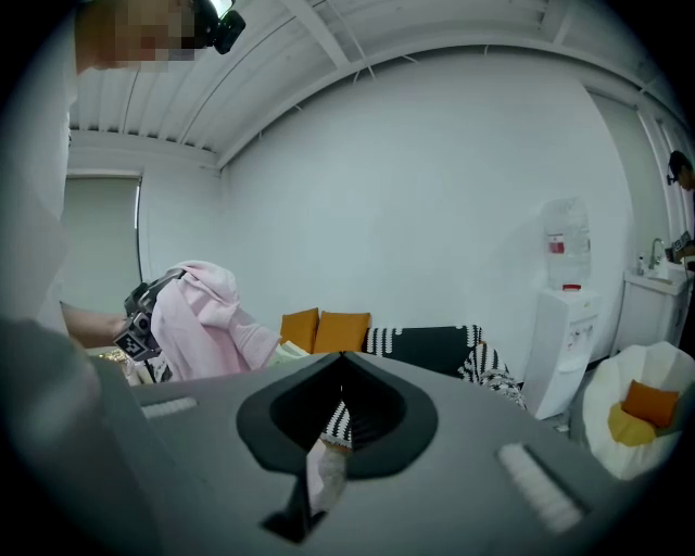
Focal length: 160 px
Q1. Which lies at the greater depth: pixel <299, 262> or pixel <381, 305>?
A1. pixel <299, 262>

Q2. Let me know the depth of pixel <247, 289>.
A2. 2.02 m

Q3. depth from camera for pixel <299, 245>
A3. 1.60 m

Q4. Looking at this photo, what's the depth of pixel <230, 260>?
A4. 2.14 m

